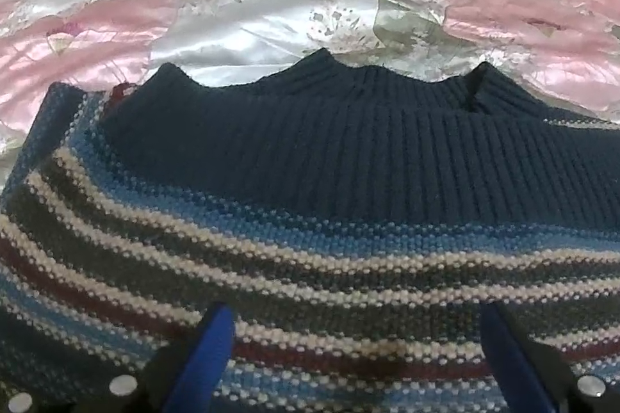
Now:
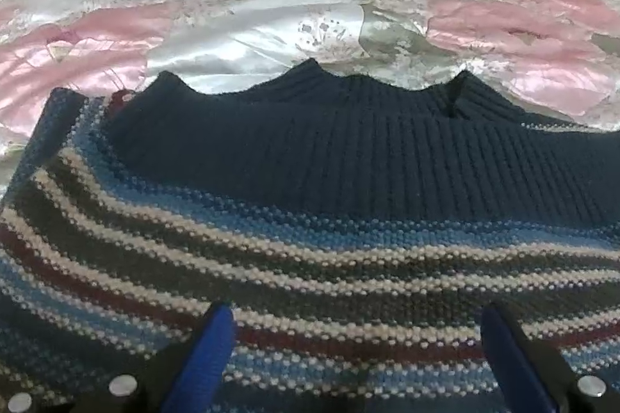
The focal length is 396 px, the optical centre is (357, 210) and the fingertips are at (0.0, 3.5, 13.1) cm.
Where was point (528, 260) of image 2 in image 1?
[553, 268]
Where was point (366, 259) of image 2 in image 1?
[382, 267]
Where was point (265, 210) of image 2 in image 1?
[273, 214]
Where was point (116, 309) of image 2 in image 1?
[114, 322]
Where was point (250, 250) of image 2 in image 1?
[256, 256]
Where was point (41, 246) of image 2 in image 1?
[36, 252]
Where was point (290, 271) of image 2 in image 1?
[299, 280]
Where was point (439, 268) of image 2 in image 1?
[459, 278]
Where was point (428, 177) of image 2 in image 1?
[446, 176]
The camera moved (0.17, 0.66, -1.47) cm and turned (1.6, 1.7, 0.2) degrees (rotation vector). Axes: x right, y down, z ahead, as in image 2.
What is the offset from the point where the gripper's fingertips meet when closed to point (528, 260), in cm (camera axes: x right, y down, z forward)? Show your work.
In image 1: (553, 268)
Lens distortion: large, but it has little effect on this depth
Corrected for the turn = (553, 268) rotated by (-1.6, -1.7, -0.2) degrees = (540, 278)
Parallax in y = 278 - 260 = 18 px
Pixels from centre = 278 - 210 = 68 px
Depth = (focal length * move down - pixels from centre * move ahead) / parallax = (396 * 0.66 - 68 * (-1.47)) / 18 = (261.36 - (-99.96)) / 18 = 361.32 / 18 = 20.1 cm
Right of the camera ~ 9.3 cm
Down from the camera ~ 2.7 cm
Offset = (right, down, depth) - fingertips = (9.3, 2.7, 20.1) - (0.0, 3.5, 13.1) = (9.3, -0.8, 7.0) cm
Would closing now pinch that exact spot? no
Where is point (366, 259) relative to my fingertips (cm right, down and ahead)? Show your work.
In image 1: (382, 267)
Lens distortion: small
Corrected for the turn = (382, 267) rotated by (-1.6, -1.7, -0.2) degrees = (371, 278)
Parallax in y = 278 - 259 = 19 px
Pixels from centre = 278 - 210 = 68 px
Depth = (focal length * move down - pixels from centre * move ahead) / parallax = (396 * 0.66 - 68 * (-1.47)) / 19 = (261.36 - (-99.96)) / 19 = 361.32 / 19 = 19.0 cm
Right of the camera = (x - centre x) * depth / focal length = (366 - 357) * 19.0 / 396 = 0.4 cm
Down from the camera = (y - centre y) * depth / focal length = (259 - 210) * 19.0 / 396 = 2.4 cm
Offset = (right, down, depth) - fingertips = (0.4, 2.4, 19.0) - (0.0, 3.5, 13.1) = (0.4, -1.1, 5.9) cm
Would closing now pinch that exact spot? no
